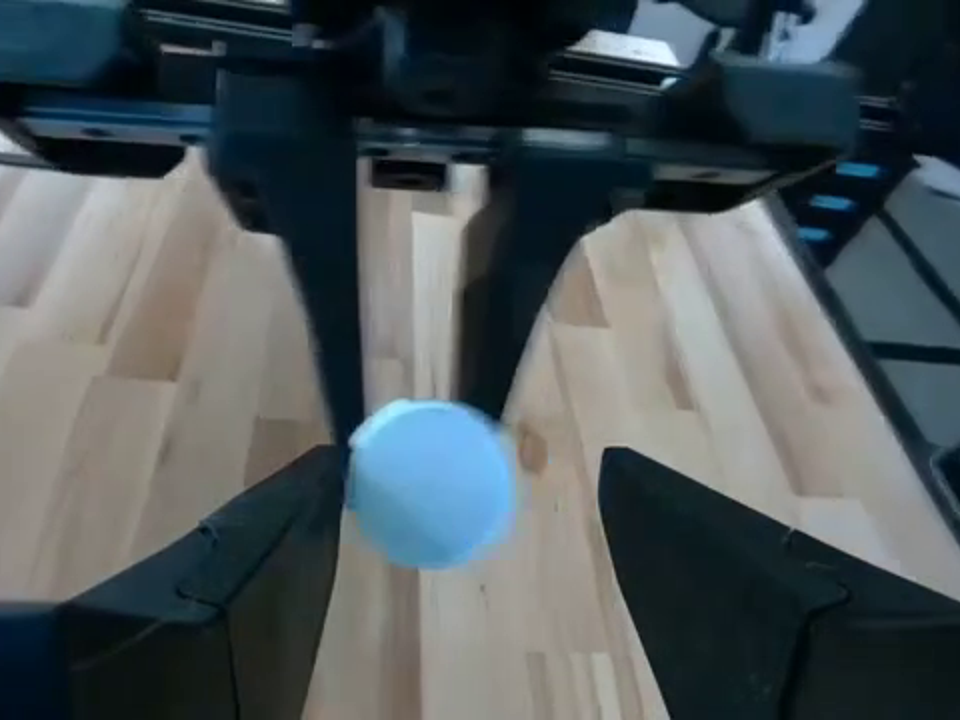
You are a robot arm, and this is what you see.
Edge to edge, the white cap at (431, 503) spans 26 mm.
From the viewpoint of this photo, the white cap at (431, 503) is 101 mm away.
